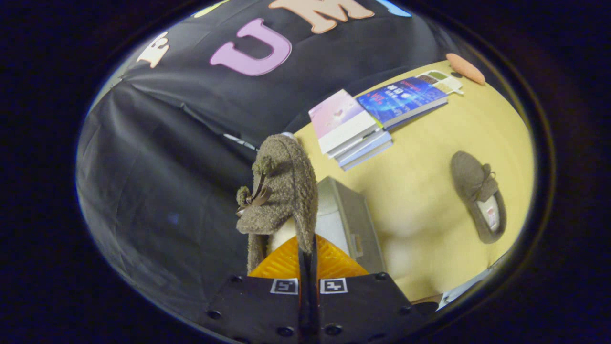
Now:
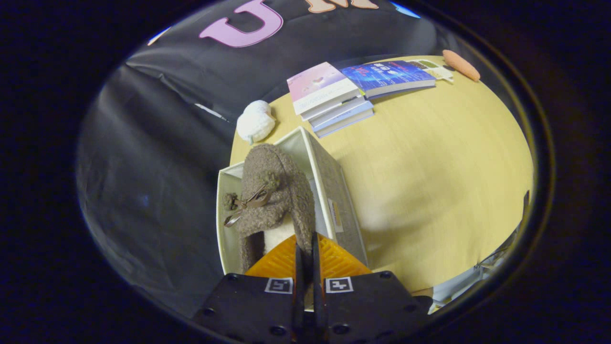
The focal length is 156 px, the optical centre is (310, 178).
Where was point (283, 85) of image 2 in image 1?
[304, 113]
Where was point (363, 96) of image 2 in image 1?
[381, 129]
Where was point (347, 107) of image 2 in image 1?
[368, 141]
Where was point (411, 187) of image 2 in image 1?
[426, 211]
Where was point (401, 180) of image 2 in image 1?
[417, 206]
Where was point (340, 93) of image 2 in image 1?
[360, 130]
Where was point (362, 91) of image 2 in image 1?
[380, 124]
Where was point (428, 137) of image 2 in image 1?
[441, 162]
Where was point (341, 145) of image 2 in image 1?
[363, 177]
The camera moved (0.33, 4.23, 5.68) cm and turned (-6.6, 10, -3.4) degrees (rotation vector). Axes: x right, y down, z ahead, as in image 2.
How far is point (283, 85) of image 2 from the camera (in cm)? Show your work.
Same point in image 1: (304, 113)
Lens distortion: too large to triangulate
Depth ≈ 62.5 cm
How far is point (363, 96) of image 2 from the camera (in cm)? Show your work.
Same point in image 1: (381, 129)
Lens distortion: too large to triangulate
Depth ≈ 30.8 cm
